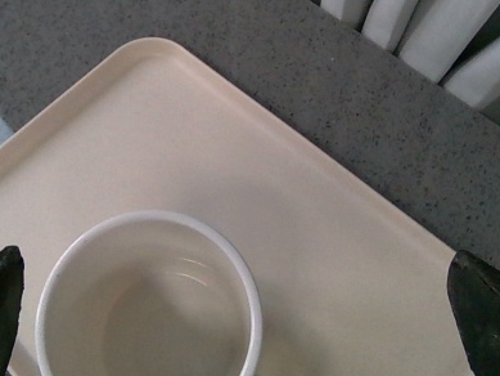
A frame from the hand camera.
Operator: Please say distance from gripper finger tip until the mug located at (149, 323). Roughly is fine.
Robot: 21 centimeters
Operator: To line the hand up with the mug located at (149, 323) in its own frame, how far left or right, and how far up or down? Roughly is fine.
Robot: left: 3 centimeters and down: 16 centimeters
